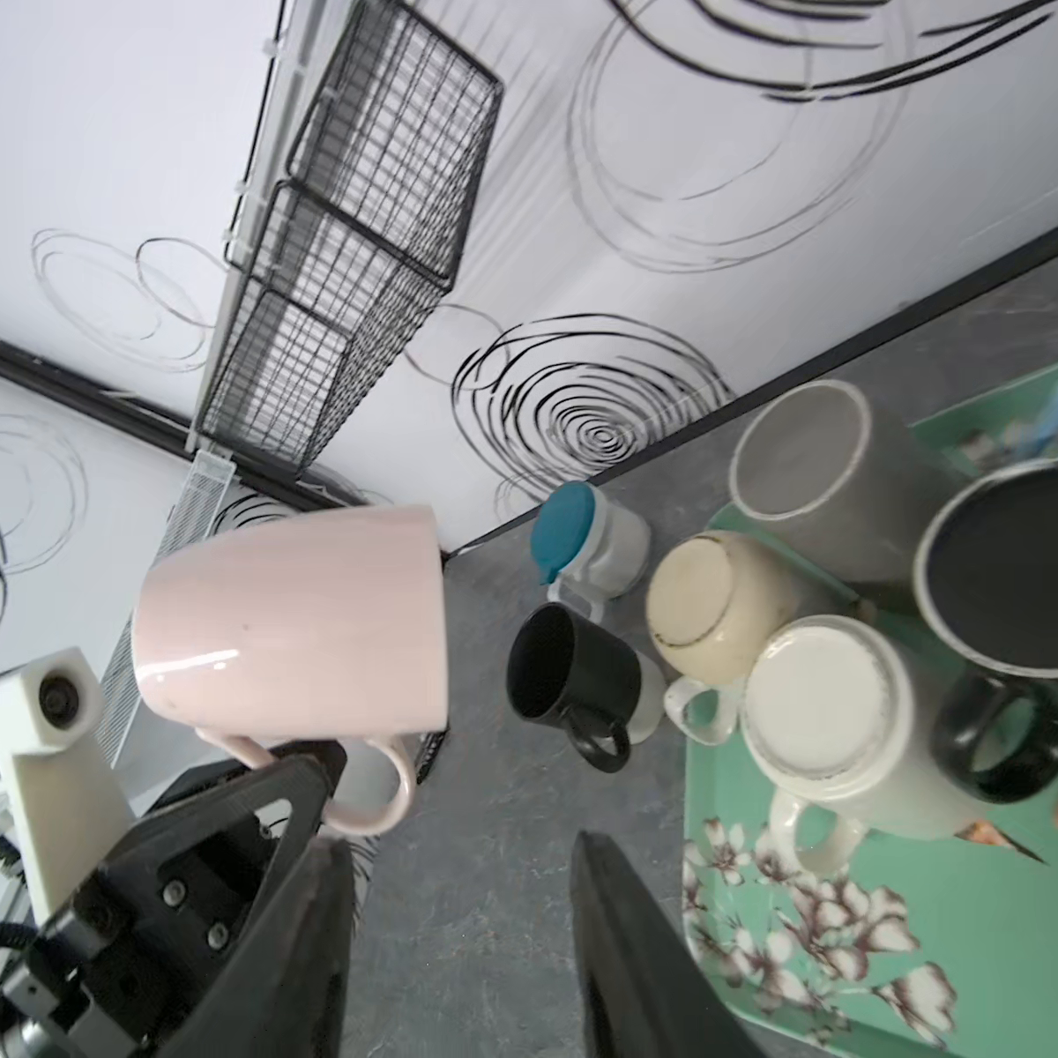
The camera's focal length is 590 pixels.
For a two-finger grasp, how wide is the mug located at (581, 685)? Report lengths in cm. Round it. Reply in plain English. The true width of the mug located at (581, 685) is 8 cm.
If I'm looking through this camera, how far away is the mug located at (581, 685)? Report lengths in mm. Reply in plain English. The mug located at (581, 685) is at a depth of 423 mm.
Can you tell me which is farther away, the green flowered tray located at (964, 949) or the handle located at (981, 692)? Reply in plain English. Looking at the green flowered tray located at (964, 949) and the handle located at (981, 692), the one further back is the green flowered tray.
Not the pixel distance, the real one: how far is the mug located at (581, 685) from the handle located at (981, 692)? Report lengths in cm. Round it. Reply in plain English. The 3D distance between the mug located at (581, 685) and the handle located at (981, 692) comes to 23 cm.
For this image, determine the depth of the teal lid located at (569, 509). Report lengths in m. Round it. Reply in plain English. The teal lid located at (569, 509) lies at roughly 0.54 m from the camera.
